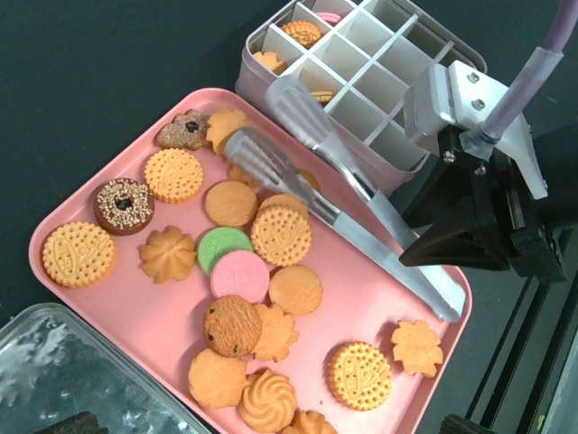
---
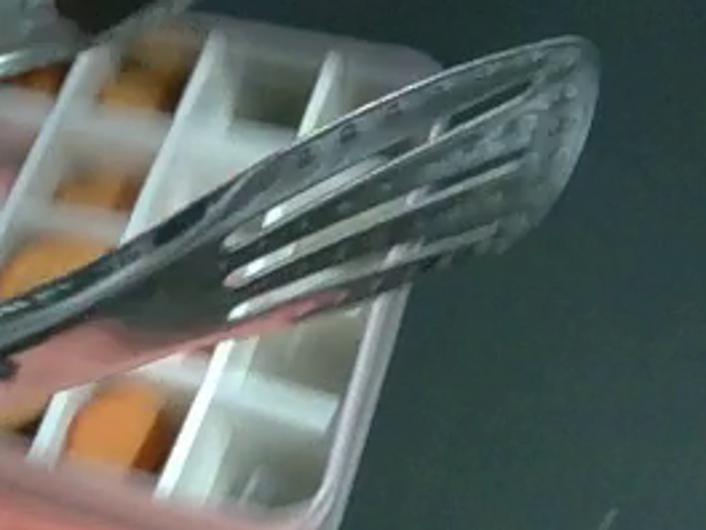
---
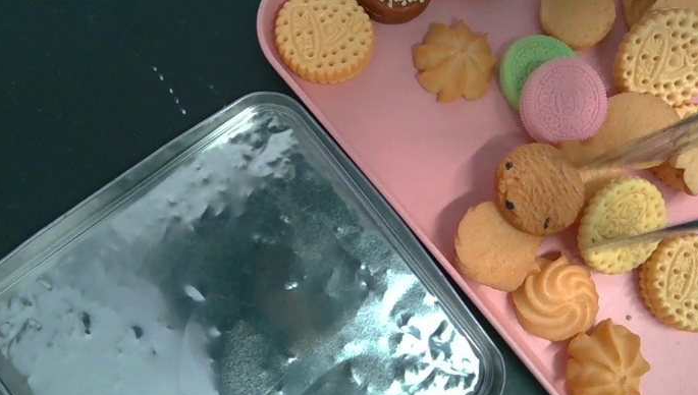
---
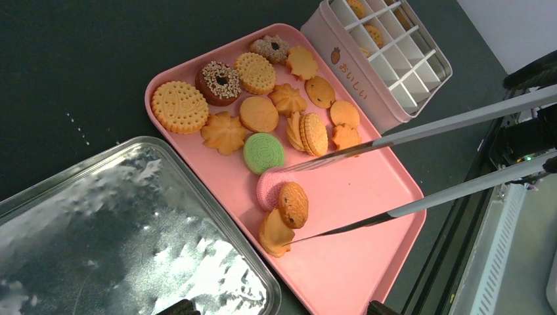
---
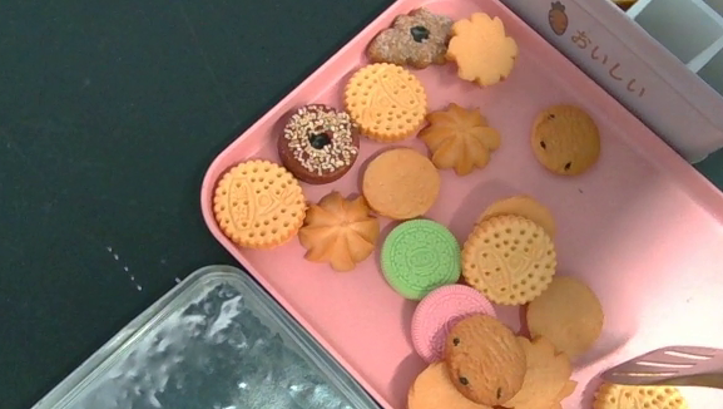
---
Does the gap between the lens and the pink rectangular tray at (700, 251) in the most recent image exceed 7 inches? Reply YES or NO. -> YES
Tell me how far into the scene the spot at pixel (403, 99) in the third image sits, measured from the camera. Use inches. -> 8.9 inches
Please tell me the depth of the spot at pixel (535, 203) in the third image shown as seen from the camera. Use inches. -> 7.7 inches
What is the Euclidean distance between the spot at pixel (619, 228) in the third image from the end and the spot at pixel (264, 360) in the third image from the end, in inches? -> 6.9 inches
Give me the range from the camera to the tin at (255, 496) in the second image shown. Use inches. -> 15.0 inches
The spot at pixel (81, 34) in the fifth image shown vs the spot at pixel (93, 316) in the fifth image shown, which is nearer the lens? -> the spot at pixel (93, 316) in the fifth image shown
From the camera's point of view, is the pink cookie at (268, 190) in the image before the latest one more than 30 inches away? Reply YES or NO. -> NO
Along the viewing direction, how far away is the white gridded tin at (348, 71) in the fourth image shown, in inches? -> 13.8 inches
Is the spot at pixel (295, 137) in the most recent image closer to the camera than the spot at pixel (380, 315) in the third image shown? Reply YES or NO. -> NO
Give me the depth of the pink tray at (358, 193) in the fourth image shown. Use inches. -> 13.1 inches
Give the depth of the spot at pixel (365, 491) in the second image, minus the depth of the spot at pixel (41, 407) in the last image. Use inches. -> 5.9 inches
